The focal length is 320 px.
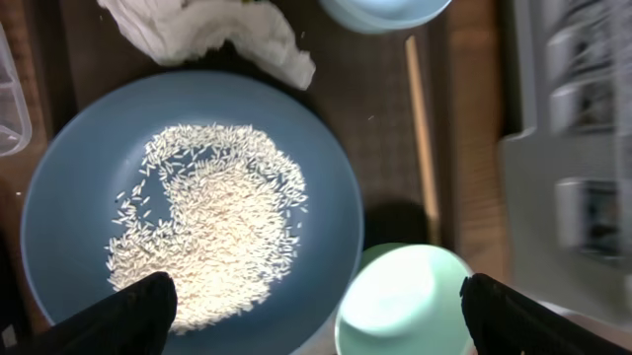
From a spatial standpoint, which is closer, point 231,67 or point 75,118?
point 75,118

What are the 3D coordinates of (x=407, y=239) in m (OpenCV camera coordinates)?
(0.079, 0.054, 0.285)

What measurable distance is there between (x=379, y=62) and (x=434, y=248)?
6.13 inches

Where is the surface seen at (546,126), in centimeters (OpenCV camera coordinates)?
(18.3, -4.2, 25.5)

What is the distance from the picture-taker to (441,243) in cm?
29.4

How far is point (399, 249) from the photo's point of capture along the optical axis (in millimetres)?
240

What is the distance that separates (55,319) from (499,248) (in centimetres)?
35.1

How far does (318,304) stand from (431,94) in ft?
0.646

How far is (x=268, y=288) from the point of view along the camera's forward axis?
0.255m

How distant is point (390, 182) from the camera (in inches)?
10.89

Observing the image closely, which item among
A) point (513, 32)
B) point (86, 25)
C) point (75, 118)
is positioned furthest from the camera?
point (513, 32)

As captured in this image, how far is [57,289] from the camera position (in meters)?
0.189

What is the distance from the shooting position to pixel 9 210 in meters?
0.213

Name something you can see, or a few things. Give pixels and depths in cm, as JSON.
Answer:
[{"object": "brown tray", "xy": [396, 128], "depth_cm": 27.4}, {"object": "dark blue dish", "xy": [80, 187], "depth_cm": 20.1}]

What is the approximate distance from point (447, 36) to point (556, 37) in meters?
0.079

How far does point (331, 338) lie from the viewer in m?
0.273

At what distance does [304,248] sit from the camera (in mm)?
260

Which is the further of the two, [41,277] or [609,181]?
[609,181]
